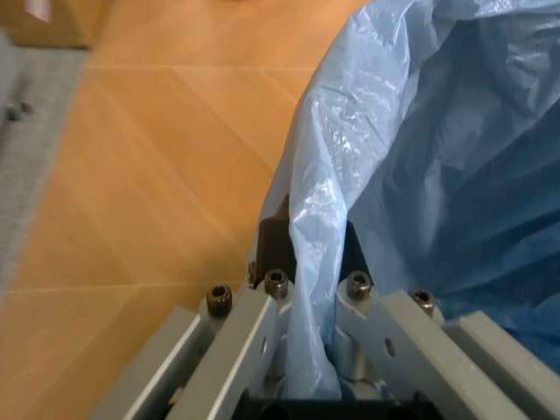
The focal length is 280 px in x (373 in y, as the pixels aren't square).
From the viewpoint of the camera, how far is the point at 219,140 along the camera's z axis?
55.9 centimetres

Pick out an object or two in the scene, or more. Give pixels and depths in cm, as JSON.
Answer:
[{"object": "bag", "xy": [437, 175], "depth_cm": 19.9}]

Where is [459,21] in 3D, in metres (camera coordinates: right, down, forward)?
(0.093, -0.072, 0.141)

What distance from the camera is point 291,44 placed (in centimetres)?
69.1

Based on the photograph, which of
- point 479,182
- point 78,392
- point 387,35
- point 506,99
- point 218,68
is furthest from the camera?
point 218,68

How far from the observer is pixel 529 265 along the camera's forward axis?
18.9 cm

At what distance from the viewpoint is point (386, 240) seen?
23.2 cm

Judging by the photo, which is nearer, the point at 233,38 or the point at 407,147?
the point at 407,147

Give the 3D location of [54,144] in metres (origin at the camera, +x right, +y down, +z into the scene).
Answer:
(-0.420, -0.094, 0.526)

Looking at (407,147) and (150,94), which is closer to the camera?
(407,147)

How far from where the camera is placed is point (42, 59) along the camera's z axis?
605mm

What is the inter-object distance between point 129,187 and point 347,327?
0.509m

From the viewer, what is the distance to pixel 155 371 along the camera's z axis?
0.069 m

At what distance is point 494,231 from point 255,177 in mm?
393

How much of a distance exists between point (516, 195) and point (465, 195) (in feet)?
0.094

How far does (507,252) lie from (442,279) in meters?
0.046

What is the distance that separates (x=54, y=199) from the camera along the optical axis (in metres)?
0.483

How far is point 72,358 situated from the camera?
0.392 m
